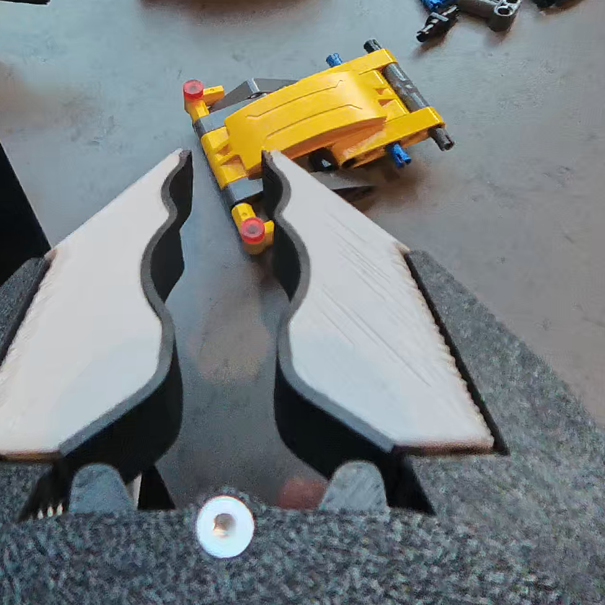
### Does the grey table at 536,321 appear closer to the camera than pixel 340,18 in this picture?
Yes

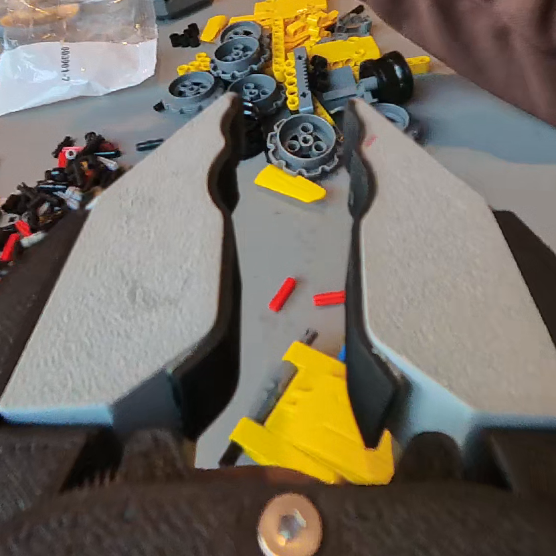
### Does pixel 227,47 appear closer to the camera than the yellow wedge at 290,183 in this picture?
No

